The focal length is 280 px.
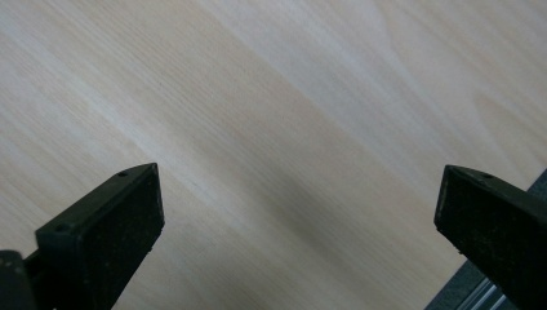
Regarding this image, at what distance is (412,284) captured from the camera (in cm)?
16.7

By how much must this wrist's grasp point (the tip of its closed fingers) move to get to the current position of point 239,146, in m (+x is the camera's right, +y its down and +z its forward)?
(-0.028, -0.013, 0.049)

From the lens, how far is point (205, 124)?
0.160m

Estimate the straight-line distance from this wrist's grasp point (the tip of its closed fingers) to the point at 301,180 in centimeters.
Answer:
5.2

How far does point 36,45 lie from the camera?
15.7 centimetres

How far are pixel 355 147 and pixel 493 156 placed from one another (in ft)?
0.273

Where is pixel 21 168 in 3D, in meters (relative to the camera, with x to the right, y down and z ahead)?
(-0.144, 0.007, 0.159)

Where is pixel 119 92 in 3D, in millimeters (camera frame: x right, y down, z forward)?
(-87, -36, 158)

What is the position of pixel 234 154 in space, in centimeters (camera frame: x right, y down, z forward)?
(-2.2, -0.1, 16.2)

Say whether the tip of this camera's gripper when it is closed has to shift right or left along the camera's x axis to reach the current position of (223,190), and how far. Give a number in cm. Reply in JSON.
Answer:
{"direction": "left", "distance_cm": 3.7}

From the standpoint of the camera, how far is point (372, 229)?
6.51 inches

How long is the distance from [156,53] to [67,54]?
0.165 ft

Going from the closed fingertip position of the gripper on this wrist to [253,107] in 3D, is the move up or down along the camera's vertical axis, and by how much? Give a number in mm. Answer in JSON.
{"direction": "up", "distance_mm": 36}

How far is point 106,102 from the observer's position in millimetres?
158

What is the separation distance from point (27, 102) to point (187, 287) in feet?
0.459

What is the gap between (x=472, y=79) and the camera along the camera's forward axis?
162 mm

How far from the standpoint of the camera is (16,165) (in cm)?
15.9

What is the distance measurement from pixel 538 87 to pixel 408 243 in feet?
0.391

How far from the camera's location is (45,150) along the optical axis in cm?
15.9

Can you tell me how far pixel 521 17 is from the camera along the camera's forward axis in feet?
0.530

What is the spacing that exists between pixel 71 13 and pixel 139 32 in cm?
4.0
